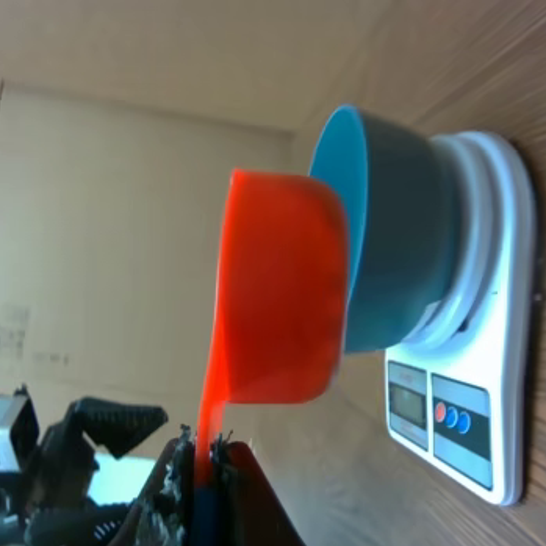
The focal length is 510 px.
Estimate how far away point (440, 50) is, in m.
0.432
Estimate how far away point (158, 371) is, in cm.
116.5
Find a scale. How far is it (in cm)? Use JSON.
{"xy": [456, 360], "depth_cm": 31.0}
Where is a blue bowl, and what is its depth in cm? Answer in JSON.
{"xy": [379, 165], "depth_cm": 26.8}
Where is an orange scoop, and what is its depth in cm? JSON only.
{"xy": [282, 251], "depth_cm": 9.3}
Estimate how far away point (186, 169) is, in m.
1.142
